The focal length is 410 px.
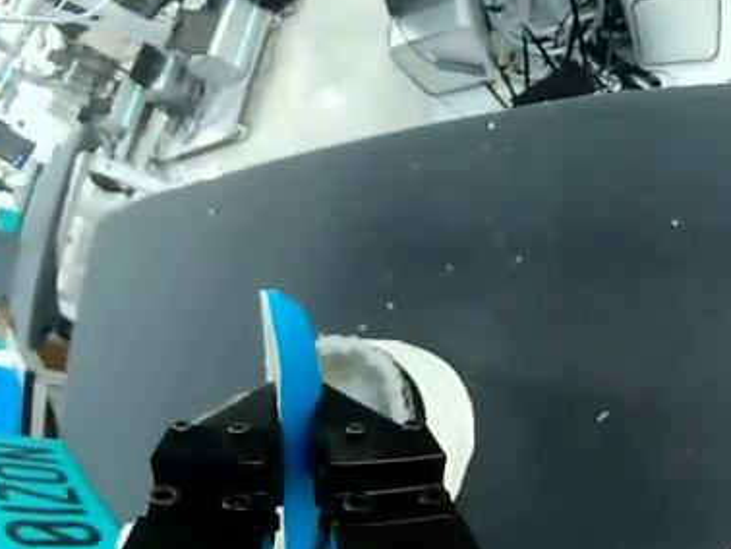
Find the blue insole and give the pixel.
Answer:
(285, 350)

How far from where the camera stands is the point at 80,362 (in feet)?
1.51

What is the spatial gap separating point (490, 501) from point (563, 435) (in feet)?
0.13

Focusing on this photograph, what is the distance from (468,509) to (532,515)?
0.03 meters

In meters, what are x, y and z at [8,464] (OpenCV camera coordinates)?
(-0.413, 0.250, 0.312)

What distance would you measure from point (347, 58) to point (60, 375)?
4.809 ft

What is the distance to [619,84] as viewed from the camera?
2.272 feet

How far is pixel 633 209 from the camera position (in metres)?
0.14

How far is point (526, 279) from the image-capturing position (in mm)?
163

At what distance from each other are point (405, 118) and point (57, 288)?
1127 mm

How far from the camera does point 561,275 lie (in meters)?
0.15

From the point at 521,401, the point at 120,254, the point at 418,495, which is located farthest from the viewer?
the point at 120,254

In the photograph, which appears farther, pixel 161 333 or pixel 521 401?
pixel 161 333

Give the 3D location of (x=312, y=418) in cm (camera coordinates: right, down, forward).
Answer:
(-1.2, 3.6, 9.7)

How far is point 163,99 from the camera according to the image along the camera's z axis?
181.6cm

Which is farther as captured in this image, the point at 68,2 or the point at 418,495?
the point at 68,2

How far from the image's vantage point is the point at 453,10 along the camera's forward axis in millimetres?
741

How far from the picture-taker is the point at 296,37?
159.5 centimetres
